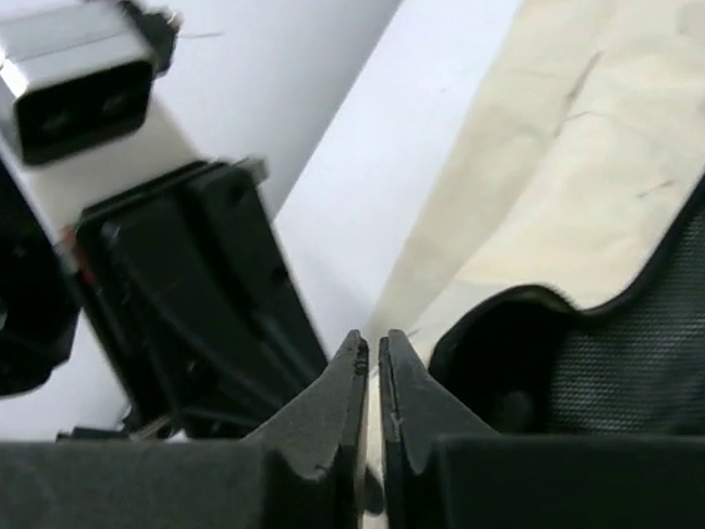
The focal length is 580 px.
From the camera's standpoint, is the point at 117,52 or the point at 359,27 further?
the point at 359,27

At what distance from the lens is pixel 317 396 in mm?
102

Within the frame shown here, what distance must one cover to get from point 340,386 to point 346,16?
0.75 metres

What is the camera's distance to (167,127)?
205 millimetres

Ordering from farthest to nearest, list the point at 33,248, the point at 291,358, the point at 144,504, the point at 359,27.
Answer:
the point at 359,27 → the point at 33,248 → the point at 291,358 → the point at 144,504

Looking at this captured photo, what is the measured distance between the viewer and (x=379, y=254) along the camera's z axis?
0.54 m

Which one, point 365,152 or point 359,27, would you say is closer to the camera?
point 365,152

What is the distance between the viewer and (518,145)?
42.1 centimetres

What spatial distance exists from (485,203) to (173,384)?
295 millimetres

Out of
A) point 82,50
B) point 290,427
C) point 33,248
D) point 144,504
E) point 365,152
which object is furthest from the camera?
point 365,152

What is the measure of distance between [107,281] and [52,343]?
110mm

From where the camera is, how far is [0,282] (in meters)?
0.25

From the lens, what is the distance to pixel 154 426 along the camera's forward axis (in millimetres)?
223

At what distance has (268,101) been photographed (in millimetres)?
769

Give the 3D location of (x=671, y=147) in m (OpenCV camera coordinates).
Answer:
(0.162, -0.060, 0.285)

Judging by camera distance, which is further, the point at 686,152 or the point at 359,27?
the point at 359,27

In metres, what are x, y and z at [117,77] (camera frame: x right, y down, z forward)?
(-0.069, -0.055, 0.172)

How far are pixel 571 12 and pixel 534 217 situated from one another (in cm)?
20.8

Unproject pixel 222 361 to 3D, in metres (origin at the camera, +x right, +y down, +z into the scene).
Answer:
(-0.043, 0.032, 0.194)

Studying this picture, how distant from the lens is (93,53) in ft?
0.54

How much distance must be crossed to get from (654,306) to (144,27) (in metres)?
0.24

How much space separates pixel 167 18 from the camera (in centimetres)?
18.2

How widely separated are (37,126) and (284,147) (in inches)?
25.39
